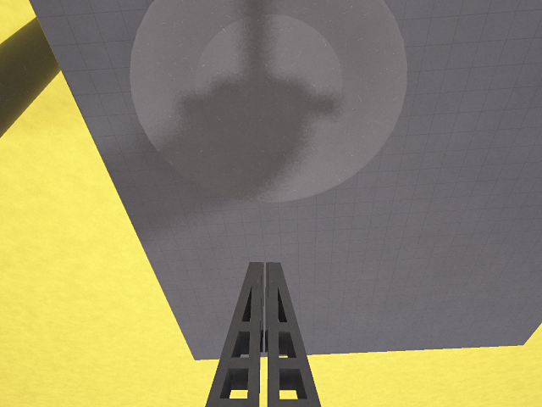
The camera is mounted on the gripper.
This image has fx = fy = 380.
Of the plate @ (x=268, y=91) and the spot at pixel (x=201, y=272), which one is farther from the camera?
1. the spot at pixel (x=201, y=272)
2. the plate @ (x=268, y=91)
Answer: 1
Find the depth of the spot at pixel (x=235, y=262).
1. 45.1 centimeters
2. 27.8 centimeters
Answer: 1
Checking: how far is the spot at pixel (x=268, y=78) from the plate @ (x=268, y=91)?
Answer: 1.0 centimeters
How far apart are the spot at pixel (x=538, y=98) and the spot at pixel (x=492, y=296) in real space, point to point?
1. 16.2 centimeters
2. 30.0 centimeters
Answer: 2
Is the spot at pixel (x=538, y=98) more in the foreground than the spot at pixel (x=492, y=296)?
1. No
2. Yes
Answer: 2
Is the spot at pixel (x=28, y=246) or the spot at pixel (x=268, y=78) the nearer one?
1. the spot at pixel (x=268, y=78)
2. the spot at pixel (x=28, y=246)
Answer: 1
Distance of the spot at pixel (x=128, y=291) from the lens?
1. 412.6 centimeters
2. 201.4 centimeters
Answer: 2
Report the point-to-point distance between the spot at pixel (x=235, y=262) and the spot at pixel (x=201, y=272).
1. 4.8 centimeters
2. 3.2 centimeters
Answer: 1
